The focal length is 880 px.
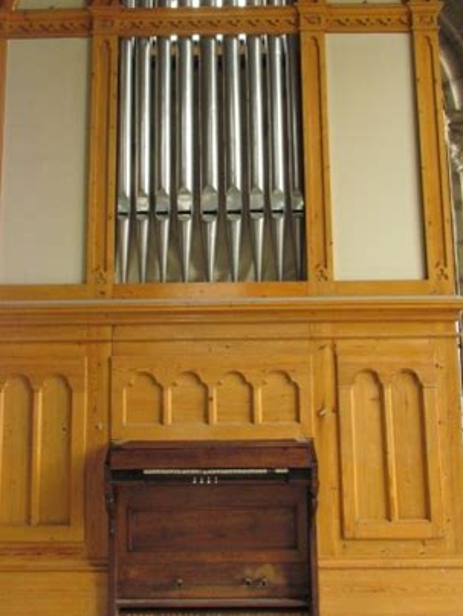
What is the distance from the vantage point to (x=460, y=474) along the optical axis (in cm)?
501

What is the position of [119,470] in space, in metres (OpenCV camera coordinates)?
(-0.59, 0.86, 4.76)

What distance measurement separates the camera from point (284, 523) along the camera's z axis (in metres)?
4.88

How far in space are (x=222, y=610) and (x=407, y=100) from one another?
3.14 meters

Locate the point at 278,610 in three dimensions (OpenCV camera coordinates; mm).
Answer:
(249, 1594, 4799)

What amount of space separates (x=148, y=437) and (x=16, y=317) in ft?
3.41

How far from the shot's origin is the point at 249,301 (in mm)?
5023

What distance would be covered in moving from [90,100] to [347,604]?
326 centimetres

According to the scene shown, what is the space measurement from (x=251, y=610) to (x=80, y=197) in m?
2.52

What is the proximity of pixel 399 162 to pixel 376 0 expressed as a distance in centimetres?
110

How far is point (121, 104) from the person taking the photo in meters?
5.36

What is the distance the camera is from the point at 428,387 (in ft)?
16.5

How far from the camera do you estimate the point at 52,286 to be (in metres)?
5.19

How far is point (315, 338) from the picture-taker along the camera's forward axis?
5.09m

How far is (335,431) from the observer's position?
501cm

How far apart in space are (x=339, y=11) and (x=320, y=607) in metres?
3.50

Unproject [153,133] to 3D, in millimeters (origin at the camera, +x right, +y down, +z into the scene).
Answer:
(-480, -1071, 5347)

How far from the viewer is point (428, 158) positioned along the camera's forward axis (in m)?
5.25
